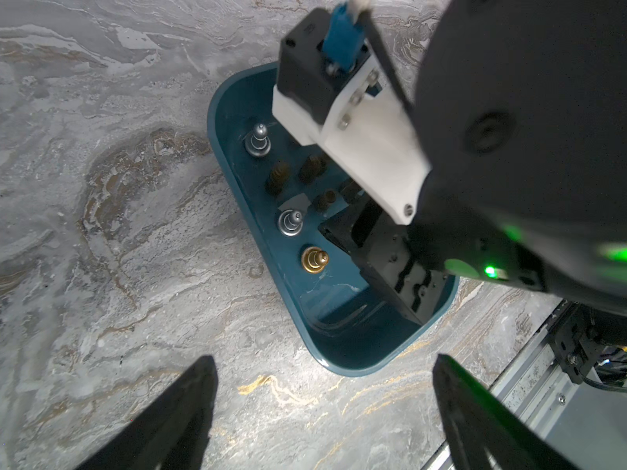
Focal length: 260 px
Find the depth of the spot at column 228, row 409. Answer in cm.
23.0 cm

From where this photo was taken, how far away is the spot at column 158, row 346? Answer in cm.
22.2 cm

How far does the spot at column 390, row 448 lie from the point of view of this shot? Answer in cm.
26.4 cm

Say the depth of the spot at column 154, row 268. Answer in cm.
22.7 cm

